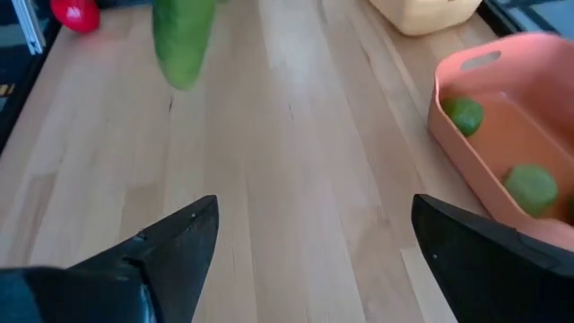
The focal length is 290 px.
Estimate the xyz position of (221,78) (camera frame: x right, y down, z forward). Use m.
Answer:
(-0.094, -0.121, 0.425)

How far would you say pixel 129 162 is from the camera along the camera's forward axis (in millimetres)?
359

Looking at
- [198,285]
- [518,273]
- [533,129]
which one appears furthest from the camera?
[533,129]

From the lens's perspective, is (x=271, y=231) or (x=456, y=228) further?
(x=271, y=231)

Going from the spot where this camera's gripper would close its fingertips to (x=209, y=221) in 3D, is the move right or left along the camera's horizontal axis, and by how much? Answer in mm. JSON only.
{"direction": "left", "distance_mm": 35}

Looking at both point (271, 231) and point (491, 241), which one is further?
point (271, 231)

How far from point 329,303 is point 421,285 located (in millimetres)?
83

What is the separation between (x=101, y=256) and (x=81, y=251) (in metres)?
0.305

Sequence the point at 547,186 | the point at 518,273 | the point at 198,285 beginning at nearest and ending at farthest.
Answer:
the point at 518,273 < the point at 198,285 < the point at 547,186

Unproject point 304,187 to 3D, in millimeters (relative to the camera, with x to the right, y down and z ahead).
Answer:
(20, 28, 317)

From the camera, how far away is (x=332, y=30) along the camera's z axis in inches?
18.19

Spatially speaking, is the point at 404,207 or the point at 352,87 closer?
the point at 404,207

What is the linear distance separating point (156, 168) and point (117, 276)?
32.2cm

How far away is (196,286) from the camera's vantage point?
0.285ft

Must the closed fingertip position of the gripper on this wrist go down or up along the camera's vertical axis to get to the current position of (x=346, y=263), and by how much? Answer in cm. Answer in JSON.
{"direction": "down", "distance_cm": 7.7}

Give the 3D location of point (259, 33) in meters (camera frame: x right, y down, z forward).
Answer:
(-0.044, -0.209, 0.476)

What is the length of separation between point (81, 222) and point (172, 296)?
32.0 cm

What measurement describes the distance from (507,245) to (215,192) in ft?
0.947

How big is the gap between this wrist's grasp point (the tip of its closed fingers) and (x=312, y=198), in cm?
20.1

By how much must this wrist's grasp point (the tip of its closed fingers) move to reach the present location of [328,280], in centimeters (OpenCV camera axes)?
(2.8, 9.0, 15.5)

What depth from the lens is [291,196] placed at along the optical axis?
1.024 ft

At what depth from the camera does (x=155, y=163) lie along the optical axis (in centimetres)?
35.4

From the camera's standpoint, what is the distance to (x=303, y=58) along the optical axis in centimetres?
43.1

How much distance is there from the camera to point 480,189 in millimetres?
275

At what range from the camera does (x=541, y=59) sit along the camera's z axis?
1.004ft

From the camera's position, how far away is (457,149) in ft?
0.943

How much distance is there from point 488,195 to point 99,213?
15.81 inches
